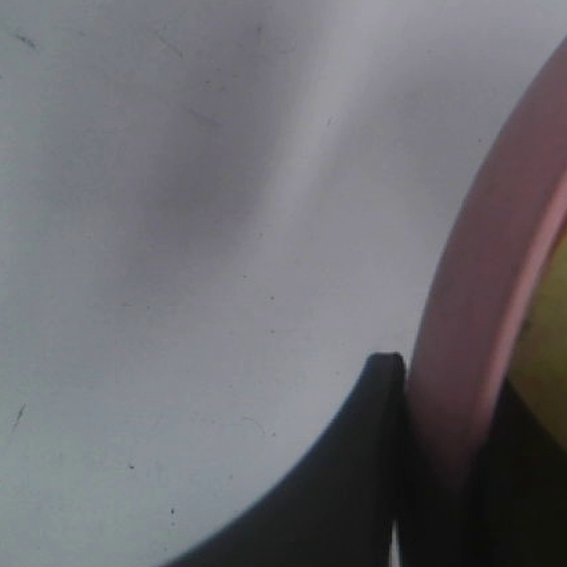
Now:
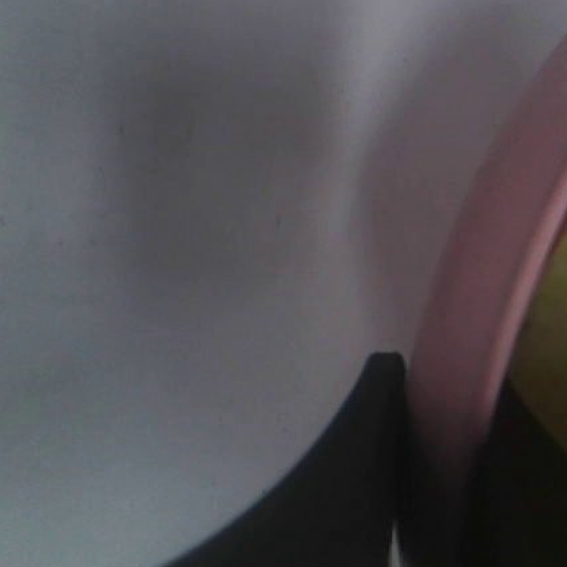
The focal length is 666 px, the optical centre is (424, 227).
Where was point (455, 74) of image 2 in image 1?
[460, 74]
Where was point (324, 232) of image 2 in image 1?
[355, 144]
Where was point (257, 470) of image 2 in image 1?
[274, 287]
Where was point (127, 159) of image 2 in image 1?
[256, 52]
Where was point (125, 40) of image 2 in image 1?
out of view
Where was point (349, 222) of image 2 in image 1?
[372, 144]
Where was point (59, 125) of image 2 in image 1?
[226, 18]
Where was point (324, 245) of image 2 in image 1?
[353, 153]
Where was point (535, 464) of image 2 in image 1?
on the gripper
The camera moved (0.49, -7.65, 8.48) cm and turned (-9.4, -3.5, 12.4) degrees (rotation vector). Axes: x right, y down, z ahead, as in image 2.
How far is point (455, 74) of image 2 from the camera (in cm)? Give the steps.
In image 1: (460, 74)
Lens distortion: small
Corrected for the turn = (460, 74) rotated by (9.4, 3.5, -12.4) degrees = (456, -56)
Disparity in y = -56 - 74 = -130 px
Pixels from centre = -56 - 227 = -283 px
Depth = (focal length * move down - pixels from centre * move ahead) / disparity = (666 * (-7.65) - (-283) * 8.48) / (-130) = (-5094.9 - (-2399.84)) / (-130) = -2695.06 / (-130) = 20.7 cm
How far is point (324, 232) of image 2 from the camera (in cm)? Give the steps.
In image 1: (355, 144)
Lens distortion: small
Corrected for the turn = (355, 144) rotated by (9.4, 3.5, -12.4) degrees = (365, 44)
Disparity in y = 44 - 232 = -188 px
Pixels from centre = 44 - 227 = -183 px
Depth = (focal length * move down - pixels from centre * move ahead) / disparity = (666 * (-7.65) - (-183) * 8.48) / (-188) = (-5094.9 - (-1551.84)) / (-188) = -3543.06 / (-188) = 18.8 cm
